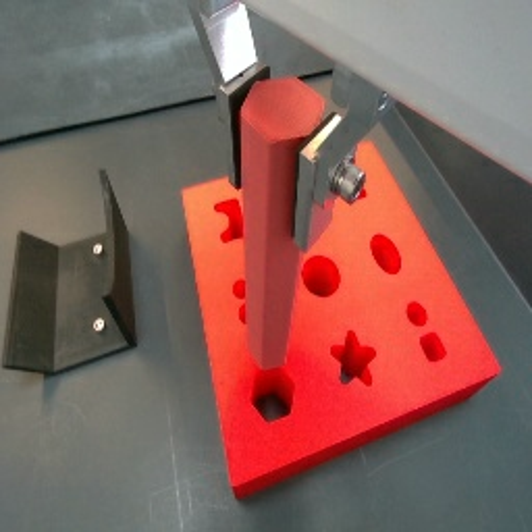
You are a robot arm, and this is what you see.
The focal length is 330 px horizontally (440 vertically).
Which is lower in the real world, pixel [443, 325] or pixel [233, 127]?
pixel [443, 325]

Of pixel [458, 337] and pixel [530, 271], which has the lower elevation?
pixel [530, 271]

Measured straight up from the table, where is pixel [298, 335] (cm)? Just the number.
5.0

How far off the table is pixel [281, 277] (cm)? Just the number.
16.3

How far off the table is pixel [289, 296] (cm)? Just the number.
14.6

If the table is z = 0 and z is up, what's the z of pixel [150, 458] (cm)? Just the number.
0.0

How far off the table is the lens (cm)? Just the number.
30.1

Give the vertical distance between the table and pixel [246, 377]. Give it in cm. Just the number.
5.0

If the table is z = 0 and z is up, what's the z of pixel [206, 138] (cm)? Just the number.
0.0

